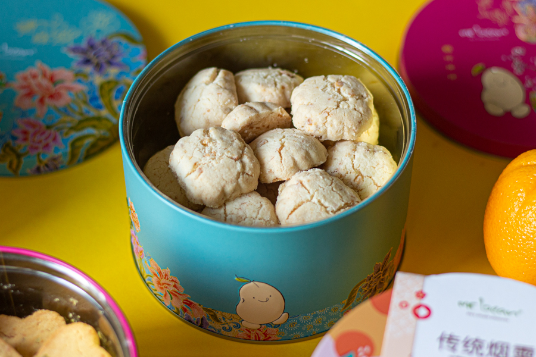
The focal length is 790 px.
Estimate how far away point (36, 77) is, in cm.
50.7
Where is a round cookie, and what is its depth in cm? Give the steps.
Location: (214, 166)
Endpoints: (169, 156), (257, 175)
Size in the image = √((257 − 169)² + (175 − 156)²) = 90 px
True size ≈ 4.3 cm
Distance from the camera = focal length × true size ÷ size in the image = 790 × 4.3 ÷ 90 = 37.7 cm
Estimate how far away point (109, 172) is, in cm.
47.9
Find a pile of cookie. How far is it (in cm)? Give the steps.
Location: (272, 147)
Endpoints: (147, 162), (386, 149)
Size in the image = √((386 − 147)² + (162 − 149)²) = 239 px
True size ≈ 12.1 cm
Distance from the camera = focal length × true size ÷ size in the image = 790 × 12.1 ÷ 239 = 40.0 cm
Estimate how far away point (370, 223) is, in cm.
36.1
